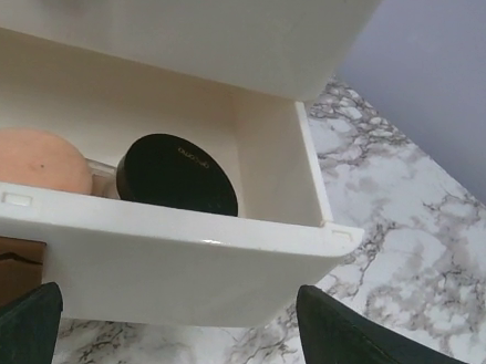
<question>Would a person facing the camera need to reach to their right to get the round peach powder puff?</question>
<answer>Yes.</answer>
<question>Would swinging the camera right bring the round peach powder puff closer to the middle of the image?</question>
<answer>No.</answer>
